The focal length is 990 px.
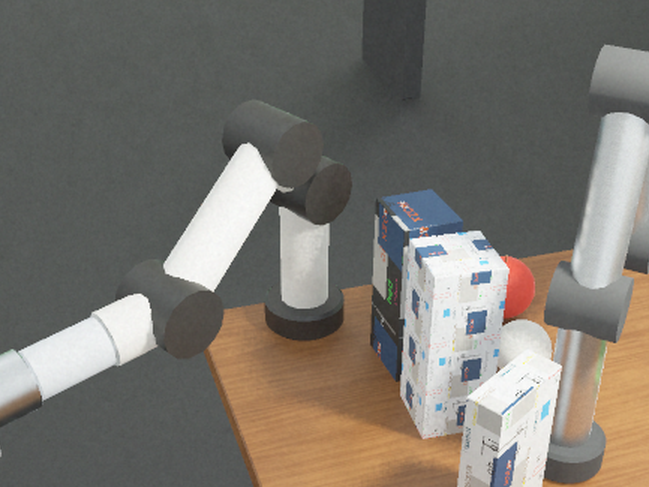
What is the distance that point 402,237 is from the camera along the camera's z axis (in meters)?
1.021

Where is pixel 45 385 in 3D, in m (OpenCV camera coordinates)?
(-0.249, 0.128, 0.904)

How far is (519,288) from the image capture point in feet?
3.871

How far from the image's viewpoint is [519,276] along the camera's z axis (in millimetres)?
1183

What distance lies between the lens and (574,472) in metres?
0.963

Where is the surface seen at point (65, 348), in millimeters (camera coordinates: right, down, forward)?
(-235, 95, 915)

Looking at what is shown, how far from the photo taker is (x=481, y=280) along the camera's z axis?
0.944m

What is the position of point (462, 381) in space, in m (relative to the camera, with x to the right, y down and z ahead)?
(0.140, 0.140, 1.003)

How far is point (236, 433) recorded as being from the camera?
1.066m

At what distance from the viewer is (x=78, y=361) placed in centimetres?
91.7

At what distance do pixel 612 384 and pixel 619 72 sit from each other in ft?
1.388

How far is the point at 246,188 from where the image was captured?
1.012 m

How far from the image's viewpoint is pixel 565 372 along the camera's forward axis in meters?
0.929
